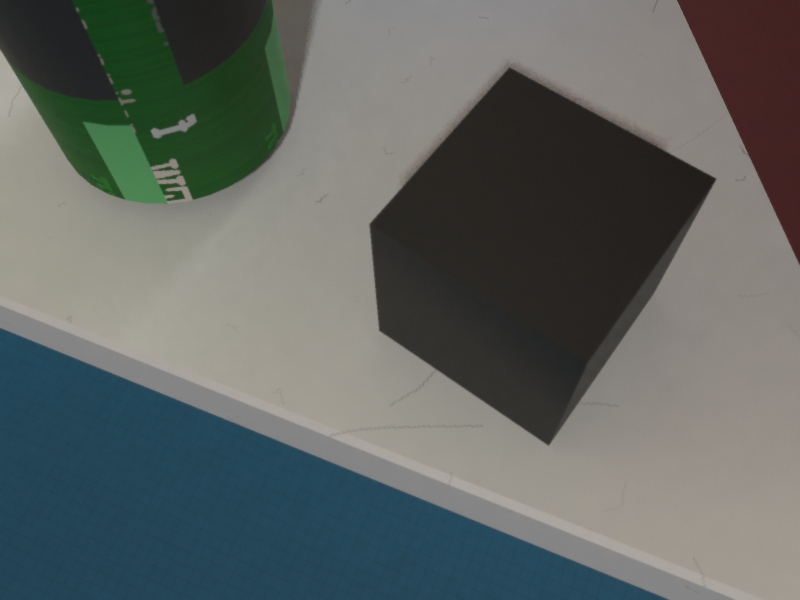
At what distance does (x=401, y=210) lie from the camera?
183 mm

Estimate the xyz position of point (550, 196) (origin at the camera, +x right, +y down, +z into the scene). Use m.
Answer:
(0.033, -0.023, 0.184)

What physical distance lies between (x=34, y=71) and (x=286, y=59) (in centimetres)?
9.4

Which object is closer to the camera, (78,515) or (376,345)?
(376,345)

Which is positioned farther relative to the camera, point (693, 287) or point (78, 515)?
point (78, 515)

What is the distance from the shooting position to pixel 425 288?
0.620 ft

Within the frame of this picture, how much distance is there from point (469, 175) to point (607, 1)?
0.13 m

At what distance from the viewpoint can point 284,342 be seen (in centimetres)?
23.0

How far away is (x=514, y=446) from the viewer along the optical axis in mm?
215

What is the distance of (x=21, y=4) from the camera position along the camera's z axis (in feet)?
0.58

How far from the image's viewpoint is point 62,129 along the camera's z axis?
0.22 meters

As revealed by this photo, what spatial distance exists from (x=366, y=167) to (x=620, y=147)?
0.09 meters

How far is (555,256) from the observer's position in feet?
0.58

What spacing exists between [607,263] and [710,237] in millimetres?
81

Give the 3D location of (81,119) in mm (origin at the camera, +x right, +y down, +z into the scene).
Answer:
(-80, -46, 212)

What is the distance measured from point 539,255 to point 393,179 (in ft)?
0.28

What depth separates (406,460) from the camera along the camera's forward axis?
0.704 feet

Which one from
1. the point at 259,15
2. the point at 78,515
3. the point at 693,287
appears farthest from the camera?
the point at 78,515

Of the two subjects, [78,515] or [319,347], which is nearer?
[319,347]

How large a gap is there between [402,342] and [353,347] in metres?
0.01

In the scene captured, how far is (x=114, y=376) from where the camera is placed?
4.100 feet

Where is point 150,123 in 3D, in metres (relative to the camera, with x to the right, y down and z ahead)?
(-0.063, -0.045, 0.213)

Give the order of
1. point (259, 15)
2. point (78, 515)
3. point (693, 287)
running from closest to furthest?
1. point (259, 15)
2. point (693, 287)
3. point (78, 515)
